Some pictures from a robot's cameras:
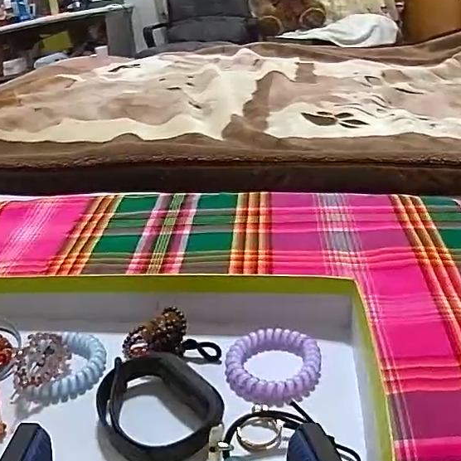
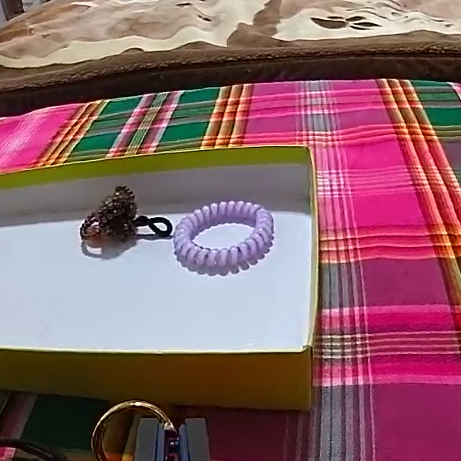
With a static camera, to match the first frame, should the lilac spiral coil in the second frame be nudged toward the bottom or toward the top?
toward the bottom

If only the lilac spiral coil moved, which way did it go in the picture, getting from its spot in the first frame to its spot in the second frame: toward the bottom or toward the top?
toward the top

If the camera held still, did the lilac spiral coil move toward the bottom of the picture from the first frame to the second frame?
no

